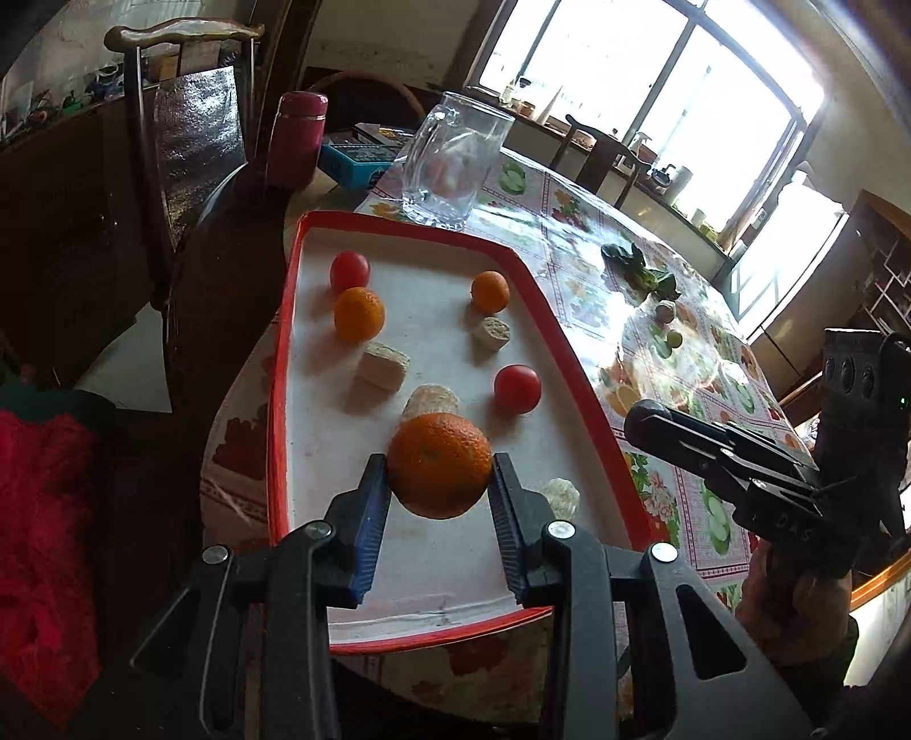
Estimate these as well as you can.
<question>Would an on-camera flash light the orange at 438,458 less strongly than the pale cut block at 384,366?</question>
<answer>no</answer>
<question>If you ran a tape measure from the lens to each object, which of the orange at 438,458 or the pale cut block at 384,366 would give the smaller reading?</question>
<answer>the orange</answer>
